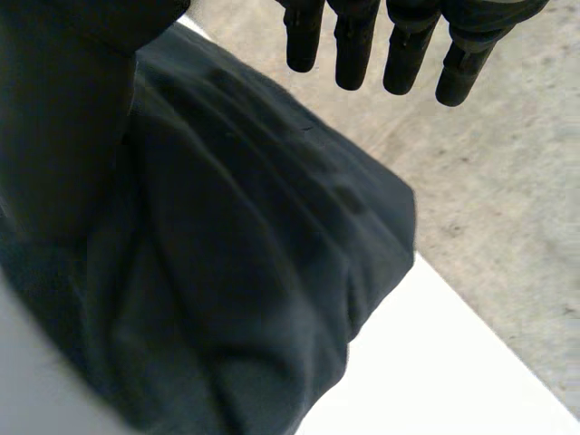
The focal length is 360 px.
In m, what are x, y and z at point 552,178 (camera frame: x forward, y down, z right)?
(0.554, -0.057, 0.416)

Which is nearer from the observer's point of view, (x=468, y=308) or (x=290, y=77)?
(x=468, y=308)

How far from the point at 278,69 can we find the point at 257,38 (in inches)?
3.64

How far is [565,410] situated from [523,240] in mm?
256

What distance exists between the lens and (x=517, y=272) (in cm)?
57.6

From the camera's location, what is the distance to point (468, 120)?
1.979ft

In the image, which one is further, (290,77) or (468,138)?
(290,77)

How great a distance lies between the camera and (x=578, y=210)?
0.539 meters

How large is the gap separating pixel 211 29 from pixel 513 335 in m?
0.875

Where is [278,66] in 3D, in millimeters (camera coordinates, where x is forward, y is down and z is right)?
(759, -315, -17)

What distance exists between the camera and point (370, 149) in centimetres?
67.7

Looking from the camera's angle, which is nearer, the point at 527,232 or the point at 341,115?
the point at 527,232

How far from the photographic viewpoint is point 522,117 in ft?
1.868

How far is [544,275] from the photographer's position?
56.0 cm

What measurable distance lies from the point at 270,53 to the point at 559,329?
2.400 ft

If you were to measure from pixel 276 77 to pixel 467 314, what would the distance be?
0.576 m

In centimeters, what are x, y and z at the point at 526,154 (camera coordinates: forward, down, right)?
(56.8, -9.6, 38.4)

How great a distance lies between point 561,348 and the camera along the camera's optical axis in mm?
552

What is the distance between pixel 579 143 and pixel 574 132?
0.060 ft

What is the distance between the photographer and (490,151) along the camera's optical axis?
1.935 ft

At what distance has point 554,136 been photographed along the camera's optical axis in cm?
55.2
